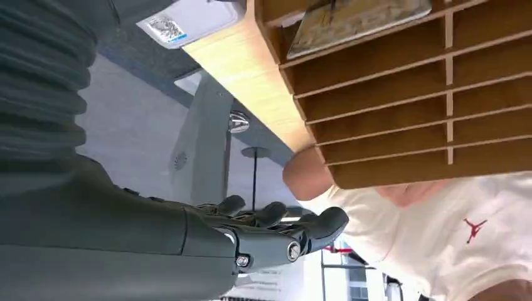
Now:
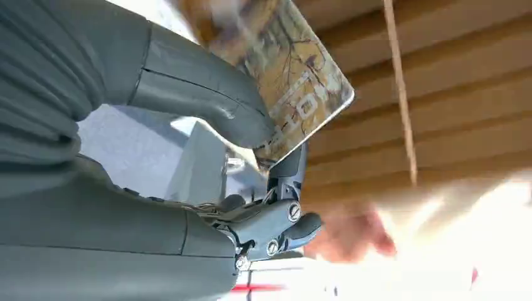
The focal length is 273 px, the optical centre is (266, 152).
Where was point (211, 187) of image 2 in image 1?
[217, 147]
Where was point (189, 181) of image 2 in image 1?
[195, 141]
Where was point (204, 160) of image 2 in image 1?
[210, 120]
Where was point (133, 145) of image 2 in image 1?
[137, 104]
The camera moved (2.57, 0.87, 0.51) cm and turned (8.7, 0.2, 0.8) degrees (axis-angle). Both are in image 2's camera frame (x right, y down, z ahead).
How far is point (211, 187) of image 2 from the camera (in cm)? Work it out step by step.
Match in image 1: (217, 147)
Lens distortion: small
Corrected for the turn = (217, 147) rotated by (-8.7, -0.2, -0.8) degrees = (216, 189)
Parallax in x = 216 - 211 = 5 px, too small to triangulate
Depth ~ 140.5 cm
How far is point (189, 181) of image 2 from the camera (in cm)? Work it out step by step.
Match in image 1: (195, 141)
Lens distortion: small
Corrected for the turn = (195, 141) rotated by (-8.7, -0.2, -0.8) degrees = (194, 184)
Parallax in x = 194 - 189 = 5 px, too small to triangulate
Depth ~ 132.9 cm
